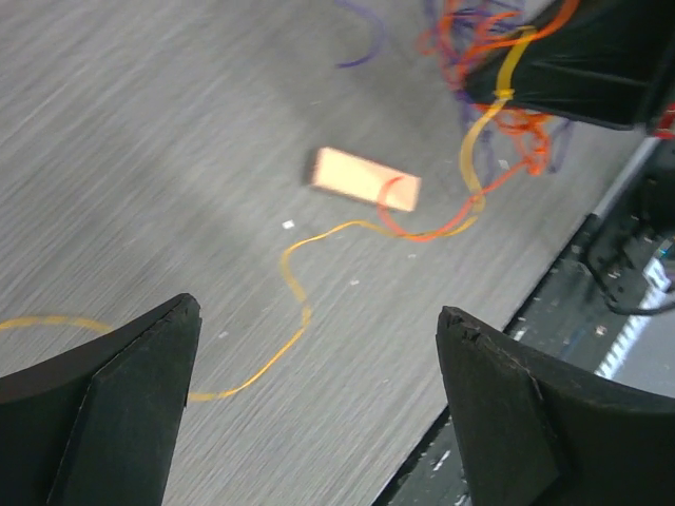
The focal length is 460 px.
If you measured straight from the surface at (429, 452) to the surface at (297, 328) with a ruler, what would you get?

Approx. 151 millimeters

Does the surface at (152, 336) appear closer to the camera than the surface at (402, 113) in this picture?

Yes

Not the pixel distance, the real one: how far is the surface at (402, 113) from the surface at (152, 336)?

Approx. 265 millimeters

For this image, determine the depth of the surface at (429, 452).

Approx. 353 millimeters

I'd like the distance from the camera to the surface at (297, 328).

Approx. 303 millimeters

